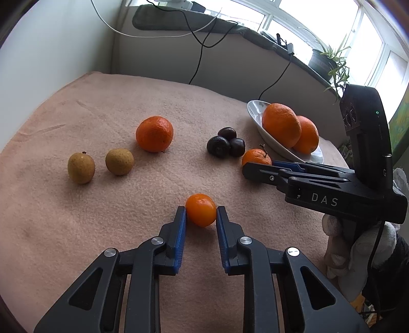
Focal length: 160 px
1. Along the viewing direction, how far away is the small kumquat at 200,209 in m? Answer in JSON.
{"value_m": 0.112}
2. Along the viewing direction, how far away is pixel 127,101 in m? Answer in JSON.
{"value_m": 0.209}
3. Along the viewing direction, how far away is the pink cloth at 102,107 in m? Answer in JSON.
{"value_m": 0.183}
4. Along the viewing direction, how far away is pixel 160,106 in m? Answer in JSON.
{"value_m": 0.224}
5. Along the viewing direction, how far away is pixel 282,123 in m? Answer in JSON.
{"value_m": 0.195}
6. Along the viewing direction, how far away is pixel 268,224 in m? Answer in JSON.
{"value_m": 0.144}
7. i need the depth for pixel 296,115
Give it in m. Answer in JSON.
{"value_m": 0.526}
